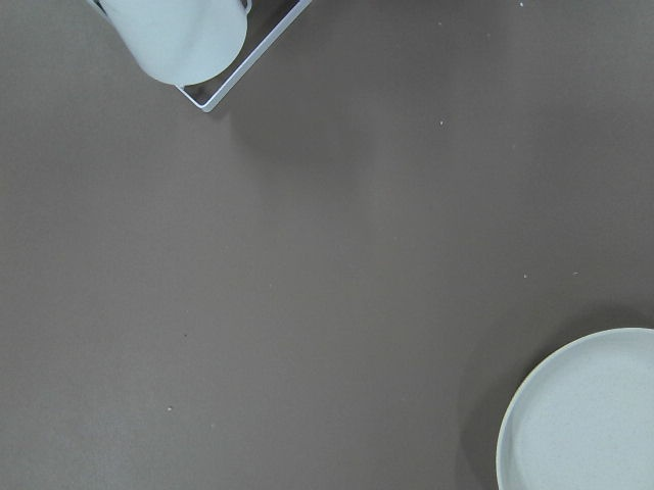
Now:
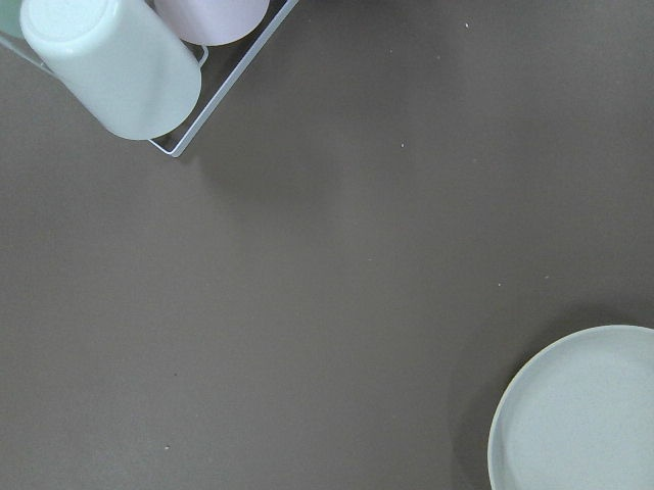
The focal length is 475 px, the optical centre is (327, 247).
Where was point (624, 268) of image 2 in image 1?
out of view
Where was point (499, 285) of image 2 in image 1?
[525, 276]
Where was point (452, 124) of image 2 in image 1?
[495, 106]
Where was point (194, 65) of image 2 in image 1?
[241, 11]
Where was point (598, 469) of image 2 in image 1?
[605, 472]
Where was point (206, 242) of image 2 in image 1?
[230, 203]
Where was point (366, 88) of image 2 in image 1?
[410, 60]
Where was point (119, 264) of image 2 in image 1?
[138, 217]
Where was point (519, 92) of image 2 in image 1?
[568, 80]
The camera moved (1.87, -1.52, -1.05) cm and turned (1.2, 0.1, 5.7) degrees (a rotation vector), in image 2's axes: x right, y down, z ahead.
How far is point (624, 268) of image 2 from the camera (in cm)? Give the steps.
Match in image 1: out of view, so can't triangulate
Depth ≈ 38.5 cm
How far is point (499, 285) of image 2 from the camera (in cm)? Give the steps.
Match in image 1: (525, 276)
Lens distortion: small
Corrected for the turn = (525, 276) rotated by (-1.2, -0.1, -5.7) degrees = (527, 266)
Disparity in x = 527 − 499 = 28 px
Pixels from centre = 527 − 327 = 200 px
Depth = (focal length × move right − pixels from centre × move ahead) / disparity = (475 × 1.87 − 200 × (-1.05)) / 28 = (888.25 − (-210)) / 28 = 1098.25 / 28 = 39.2 cm
